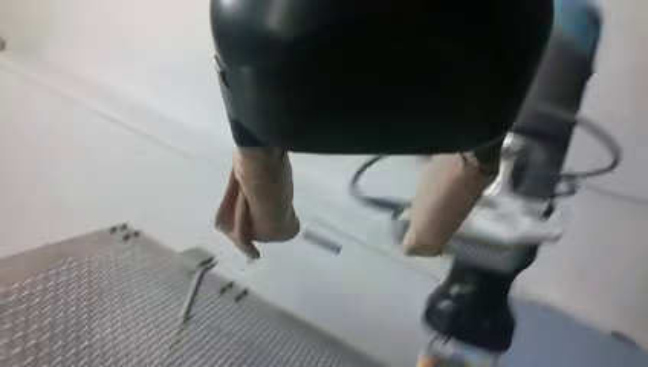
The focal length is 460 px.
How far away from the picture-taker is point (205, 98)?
1.49 metres

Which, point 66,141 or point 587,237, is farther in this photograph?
point 66,141

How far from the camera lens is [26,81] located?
4.760ft

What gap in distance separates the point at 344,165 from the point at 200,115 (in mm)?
504

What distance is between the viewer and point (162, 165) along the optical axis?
135.5 cm

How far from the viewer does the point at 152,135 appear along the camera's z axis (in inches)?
53.56

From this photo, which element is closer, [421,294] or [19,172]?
[421,294]

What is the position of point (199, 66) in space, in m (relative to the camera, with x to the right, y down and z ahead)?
(-0.412, -0.417, 1.479)

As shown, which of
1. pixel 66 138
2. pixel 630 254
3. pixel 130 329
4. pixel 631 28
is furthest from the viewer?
pixel 66 138

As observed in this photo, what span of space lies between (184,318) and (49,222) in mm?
1041

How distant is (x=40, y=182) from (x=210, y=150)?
0.56m

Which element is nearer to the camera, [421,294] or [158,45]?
[421,294]

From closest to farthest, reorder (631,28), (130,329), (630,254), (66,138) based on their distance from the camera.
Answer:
(130,329) → (631,28) → (630,254) → (66,138)

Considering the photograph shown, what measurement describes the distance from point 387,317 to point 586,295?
0.56m

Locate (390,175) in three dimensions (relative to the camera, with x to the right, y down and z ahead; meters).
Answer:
(0.182, -0.068, 1.381)

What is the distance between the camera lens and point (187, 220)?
1347 mm

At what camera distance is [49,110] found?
4.716ft

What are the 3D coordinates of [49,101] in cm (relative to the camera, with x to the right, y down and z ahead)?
(-86.2, -29.7, 143.6)

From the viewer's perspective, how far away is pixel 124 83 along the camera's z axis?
1.56 metres

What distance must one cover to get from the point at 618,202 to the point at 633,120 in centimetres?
21.7

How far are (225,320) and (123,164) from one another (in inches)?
32.96

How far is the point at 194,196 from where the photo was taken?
1338 millimetres

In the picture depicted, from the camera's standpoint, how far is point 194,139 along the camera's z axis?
56.26 inches
